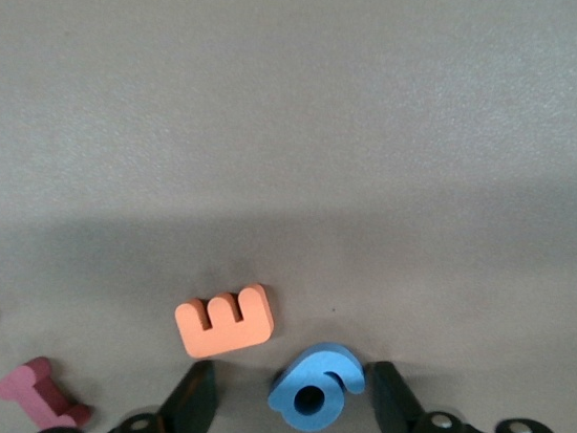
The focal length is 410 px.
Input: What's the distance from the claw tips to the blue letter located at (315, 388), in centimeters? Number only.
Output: 1.5
